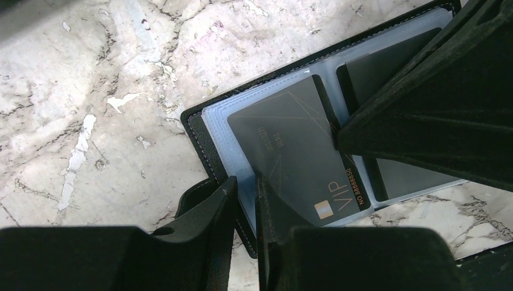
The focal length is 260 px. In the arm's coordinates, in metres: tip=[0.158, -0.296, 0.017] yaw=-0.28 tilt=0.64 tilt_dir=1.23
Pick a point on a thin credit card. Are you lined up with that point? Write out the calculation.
Thin credit card: at (284, 127)
Spot straight below the gripper: (246, 180)
Gap right in the image ≈ 0.020 m
Gap up in the image ≈ 0.031 m
Image right, in the arm's axes = (cos(yaw), sin(yaw)) = (cos(-0.28), sin(-0.28)) = (0.961, -0.276)
Image up, in the arm's axes = (-sin(yaw), cos(yaw)) = (0.276, 0.961)
Move = gap right × image right + gap up × image up = 0.020 × (0.961, -0.276) + 0.031 × (0.276, 0.961) = (0.028, 0.024) m
Goal = tip + move = (0.158, -0.296) + (0.028, 0.024) = (0.186, -0.272) m
Length of the move = √(0.028² + 0.024²) = 0.037 m
Lined up (within 0.02 m)? 0.037 ≥ 0.02, so no
